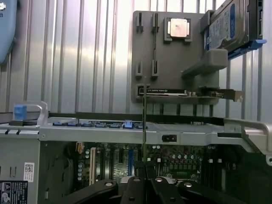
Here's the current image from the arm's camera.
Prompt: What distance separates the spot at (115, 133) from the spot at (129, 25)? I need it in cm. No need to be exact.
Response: 29 cm.

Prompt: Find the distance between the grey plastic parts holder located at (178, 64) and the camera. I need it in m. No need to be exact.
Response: 0.39 m.

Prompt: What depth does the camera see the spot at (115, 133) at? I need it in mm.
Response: 220 mm.

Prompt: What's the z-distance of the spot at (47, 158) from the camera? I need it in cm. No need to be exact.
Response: 24 cm.

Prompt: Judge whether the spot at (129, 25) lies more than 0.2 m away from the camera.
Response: Yes.

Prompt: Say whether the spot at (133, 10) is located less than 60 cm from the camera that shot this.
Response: Yes.

